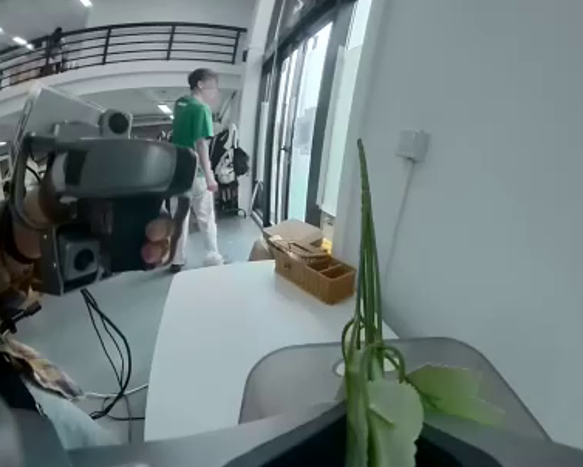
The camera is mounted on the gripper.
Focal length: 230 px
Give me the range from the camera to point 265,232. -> 1217 mm
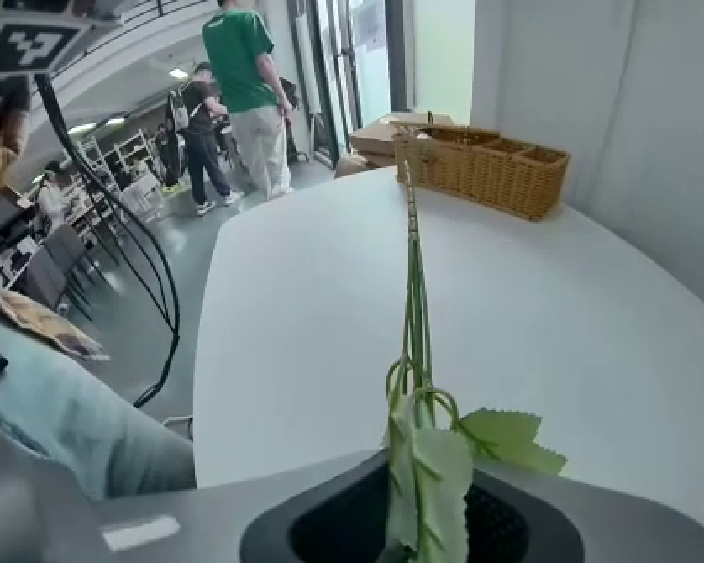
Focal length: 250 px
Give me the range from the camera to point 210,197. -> 3429 mm
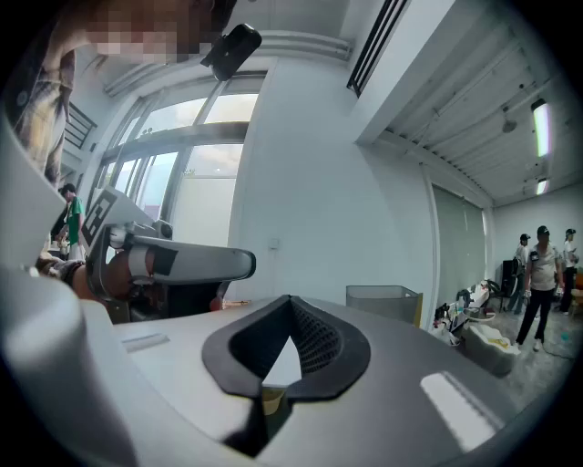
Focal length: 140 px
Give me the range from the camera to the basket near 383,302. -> 530 mm
